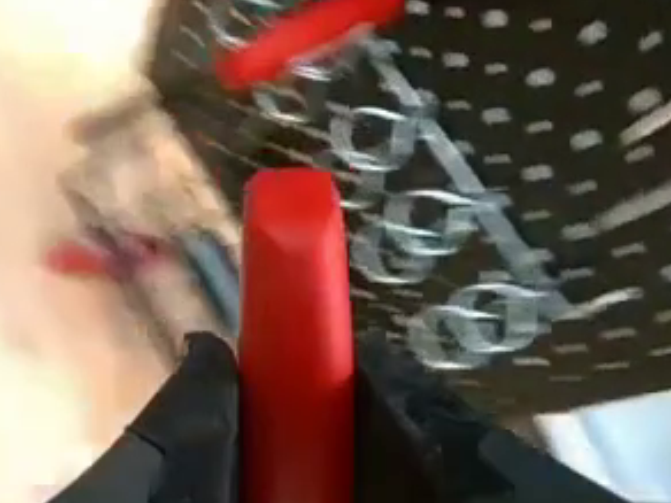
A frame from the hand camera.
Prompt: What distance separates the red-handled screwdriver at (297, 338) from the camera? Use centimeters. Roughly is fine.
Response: 9 centimeters

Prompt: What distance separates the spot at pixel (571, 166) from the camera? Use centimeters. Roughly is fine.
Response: 27 centimeters

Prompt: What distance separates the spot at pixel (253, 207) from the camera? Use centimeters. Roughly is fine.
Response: 9 centimeters

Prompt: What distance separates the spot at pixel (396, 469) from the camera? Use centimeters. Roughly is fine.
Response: 7 centimeters

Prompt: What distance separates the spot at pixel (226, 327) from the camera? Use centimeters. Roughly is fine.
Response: 47 centimeters

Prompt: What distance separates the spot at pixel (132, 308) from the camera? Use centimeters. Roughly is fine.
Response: 47 centimeters

